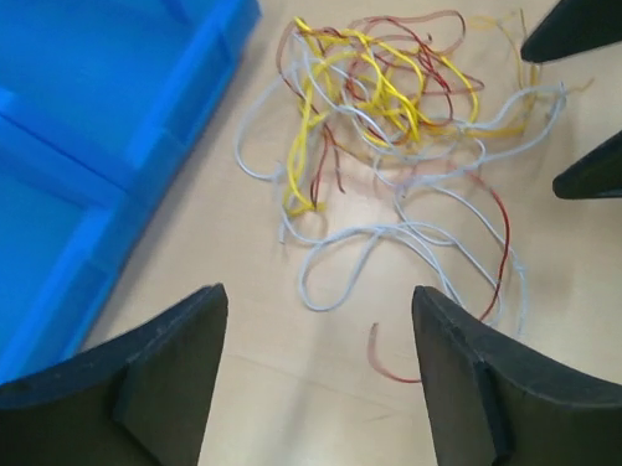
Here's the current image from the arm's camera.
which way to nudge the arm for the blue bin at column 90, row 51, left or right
Left.
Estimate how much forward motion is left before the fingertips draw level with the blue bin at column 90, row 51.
248 millimeters.
